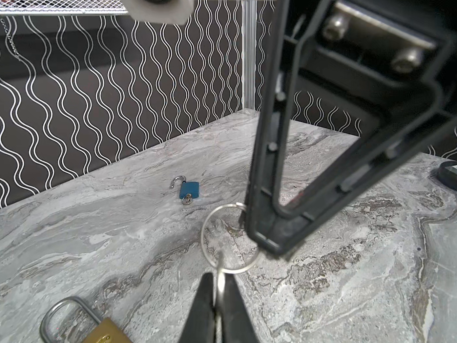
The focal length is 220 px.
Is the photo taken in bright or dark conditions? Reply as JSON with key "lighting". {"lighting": "bright"}
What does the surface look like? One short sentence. It is a grey and white marble-patterned surface.
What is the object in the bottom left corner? A brass-coloured padlock
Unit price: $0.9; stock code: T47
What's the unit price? $0.9
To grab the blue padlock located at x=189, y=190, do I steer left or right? Left
